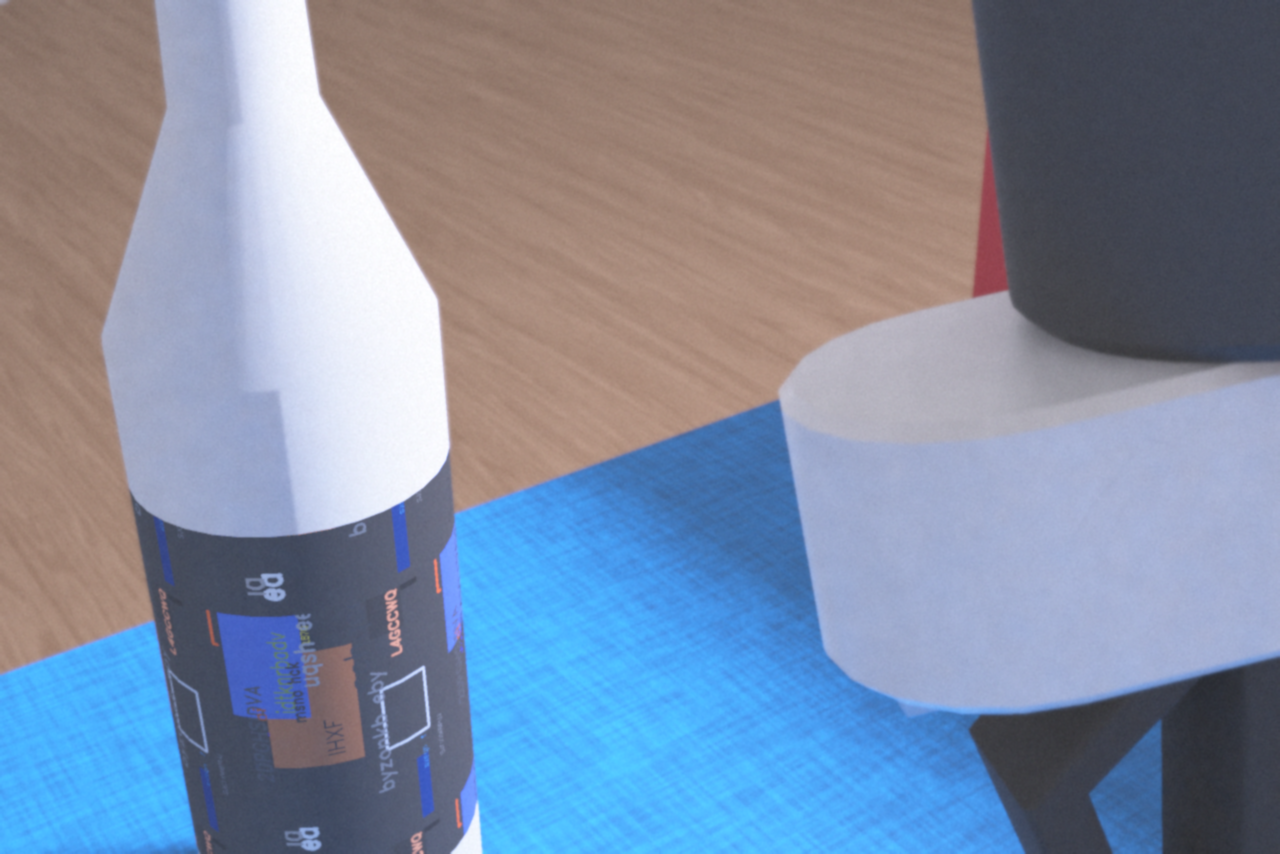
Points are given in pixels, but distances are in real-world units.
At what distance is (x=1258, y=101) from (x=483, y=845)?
37.4cm

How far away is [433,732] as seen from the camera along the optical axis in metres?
0.404

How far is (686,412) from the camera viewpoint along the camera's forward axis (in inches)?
84.64

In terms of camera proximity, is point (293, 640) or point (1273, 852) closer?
point (1273, 852)

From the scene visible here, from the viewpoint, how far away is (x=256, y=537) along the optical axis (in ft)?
1.171

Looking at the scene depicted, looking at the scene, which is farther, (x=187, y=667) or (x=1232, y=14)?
(x=187, y=667)

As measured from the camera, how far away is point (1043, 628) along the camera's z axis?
0.183m

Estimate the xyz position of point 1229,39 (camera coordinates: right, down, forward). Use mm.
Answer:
(60, -39, 164)

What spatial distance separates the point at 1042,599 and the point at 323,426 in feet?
0.663

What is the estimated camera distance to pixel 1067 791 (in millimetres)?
206

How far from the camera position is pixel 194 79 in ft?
1.091

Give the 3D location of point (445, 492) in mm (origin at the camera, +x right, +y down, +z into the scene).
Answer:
(-47, 16, 388)

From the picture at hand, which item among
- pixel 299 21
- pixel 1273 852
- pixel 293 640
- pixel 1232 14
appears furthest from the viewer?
pixel 293 640

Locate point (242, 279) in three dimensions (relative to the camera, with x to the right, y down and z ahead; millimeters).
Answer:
(-83, -31, 338)

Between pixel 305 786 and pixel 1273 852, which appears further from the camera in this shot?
pixel 305 786

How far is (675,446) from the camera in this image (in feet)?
2.305

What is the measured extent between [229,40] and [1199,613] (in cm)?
22.8

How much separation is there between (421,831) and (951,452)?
26.9 centimetres

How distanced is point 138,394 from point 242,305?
3.3 cm

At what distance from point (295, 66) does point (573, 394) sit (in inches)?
73.37

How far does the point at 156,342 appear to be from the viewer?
344mm

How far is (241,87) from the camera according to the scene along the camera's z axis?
0.333 meters

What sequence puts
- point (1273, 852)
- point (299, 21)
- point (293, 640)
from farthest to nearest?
1. point (293, 640)
2. point (299, 21)
3. point (1273, 852)
